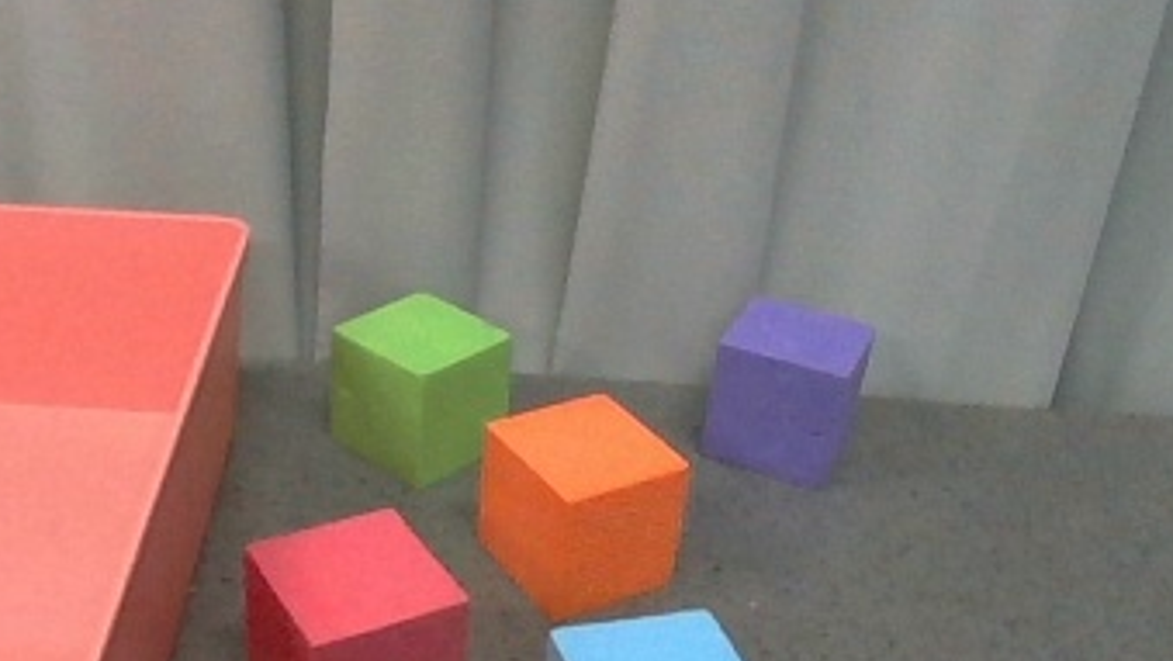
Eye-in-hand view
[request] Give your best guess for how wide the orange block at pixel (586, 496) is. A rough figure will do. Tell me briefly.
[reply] Looks like 9 cm.
